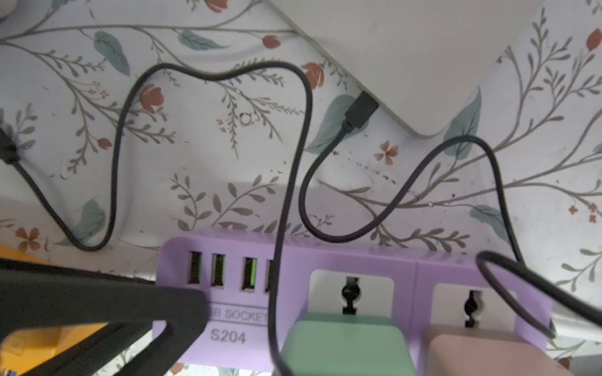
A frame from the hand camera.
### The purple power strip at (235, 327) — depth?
13.0 centimetres

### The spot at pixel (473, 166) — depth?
15.2 centimetres

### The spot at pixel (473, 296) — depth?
13.0 centimetres

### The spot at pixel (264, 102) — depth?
16.5 centimetres

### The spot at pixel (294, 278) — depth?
13.0 centimetres

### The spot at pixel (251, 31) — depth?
16.7 centimetres

